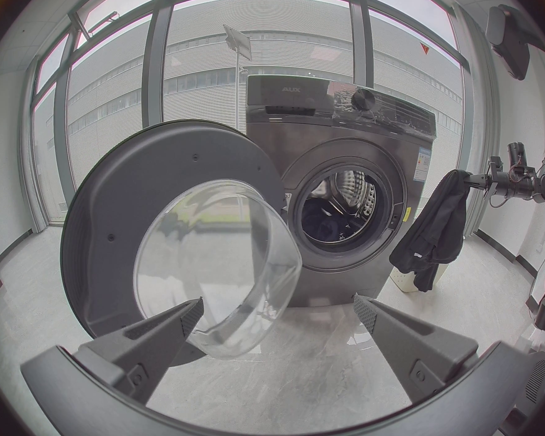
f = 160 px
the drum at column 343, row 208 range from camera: 771mm
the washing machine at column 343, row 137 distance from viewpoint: 365mm
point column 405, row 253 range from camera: 381mm
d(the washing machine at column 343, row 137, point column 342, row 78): 909mm
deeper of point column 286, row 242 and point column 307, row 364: Point column 307, row 364
